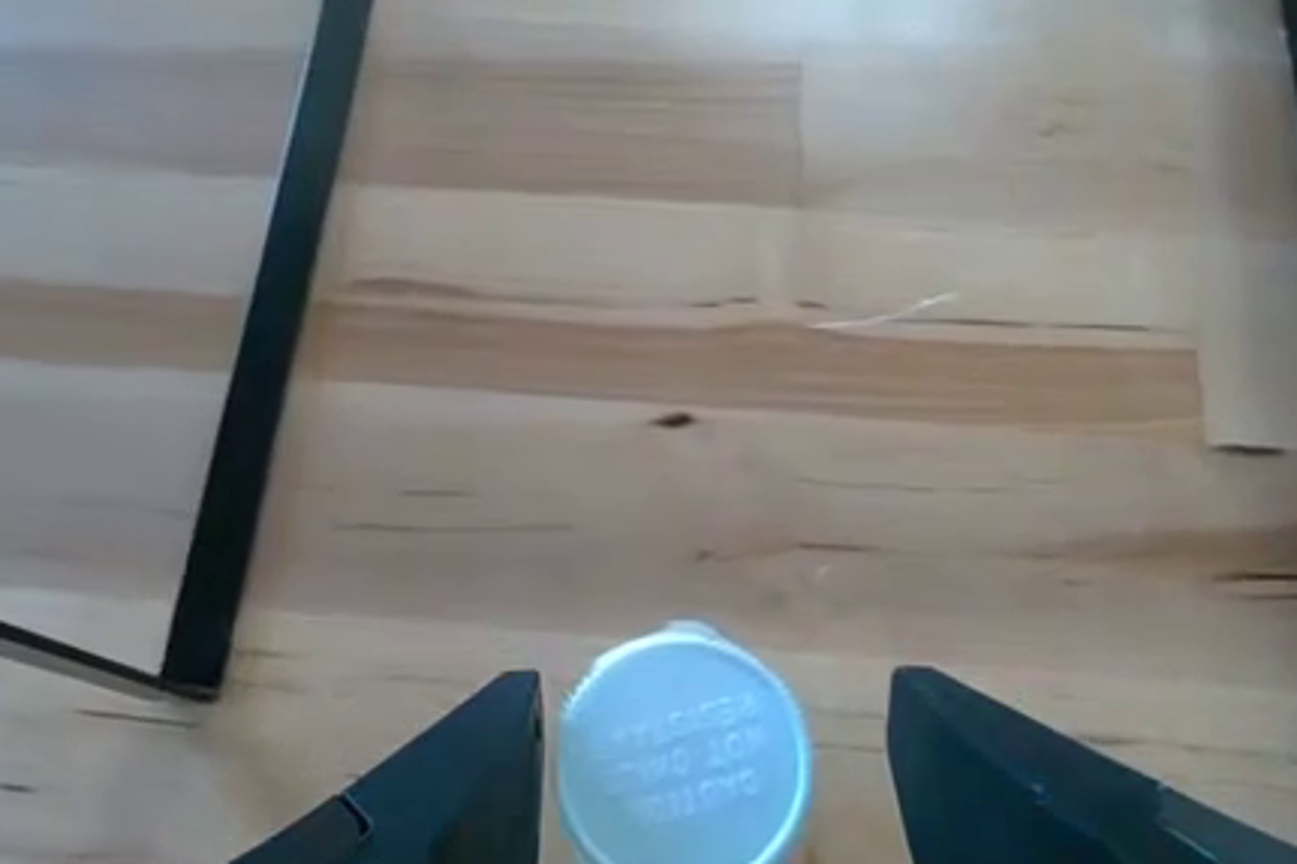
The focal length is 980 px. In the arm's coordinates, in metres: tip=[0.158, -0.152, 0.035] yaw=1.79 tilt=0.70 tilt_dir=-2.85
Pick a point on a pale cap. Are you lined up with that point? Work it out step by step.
Pale cap: pixel (684, 763)
Spot straight below the gripper: (732, 706)
Offset right in the image ~ -0.006 m
Offset up in the image ~ -0.007 m
Image right, in the arm's axes = (cos(yaw), sin(yaw)) = (cos(1.79), sin(1.79)) = (-0.217, 0.976)
Image up, in the arm's axes = (-sin(yaw), cos(yaw)) = (-0.976, -0.217)
Move = offset right * image right + offset up * image up = -0.006 * (-0.217, 0.976) + (-0.007) * (-0.976, -0.217) = (0.008, -0.004) m
Target = tip + move = (0.158, -0.152) + (0.008, -0.004) = (0.166, -0.156) m
Length of the move = sqrt(0.008**2 + (-0.004)**2) = 0.009 m
Lined up (within 0.02 m)? 0.009 < 0.02, so yes
